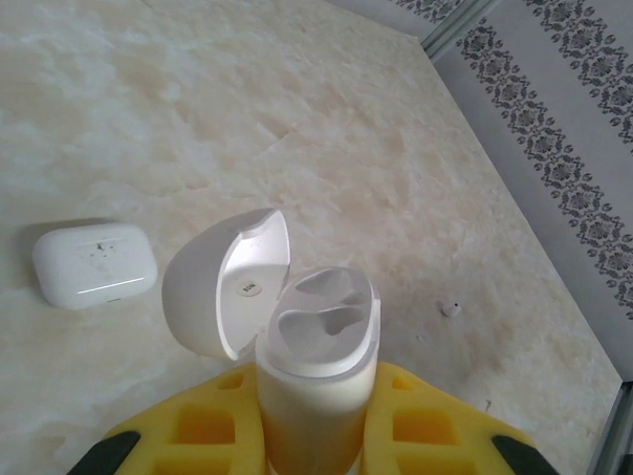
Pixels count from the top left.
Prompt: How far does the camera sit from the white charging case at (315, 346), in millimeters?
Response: 68

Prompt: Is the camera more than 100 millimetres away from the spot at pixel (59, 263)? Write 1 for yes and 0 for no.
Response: 1

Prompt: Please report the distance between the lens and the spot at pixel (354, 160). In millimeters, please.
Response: 460

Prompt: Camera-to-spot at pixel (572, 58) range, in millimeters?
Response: 709

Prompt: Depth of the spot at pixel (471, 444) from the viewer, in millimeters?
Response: 62

